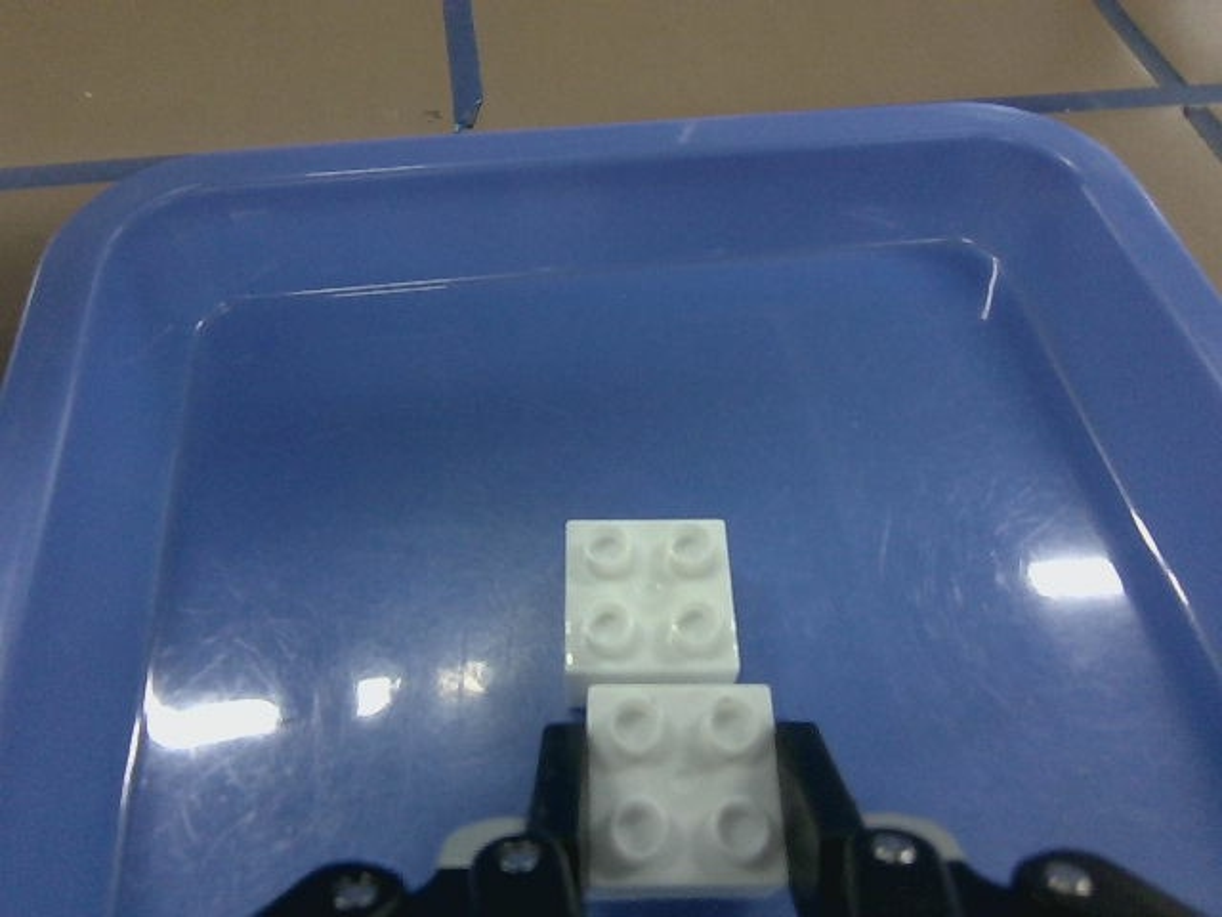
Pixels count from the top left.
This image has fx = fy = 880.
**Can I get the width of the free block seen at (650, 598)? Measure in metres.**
about 0.03 m

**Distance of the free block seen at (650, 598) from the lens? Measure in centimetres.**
about 17 cm

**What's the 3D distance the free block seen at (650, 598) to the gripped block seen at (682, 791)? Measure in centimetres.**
about 4 cm

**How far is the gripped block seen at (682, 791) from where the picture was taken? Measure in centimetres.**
about 14 cm

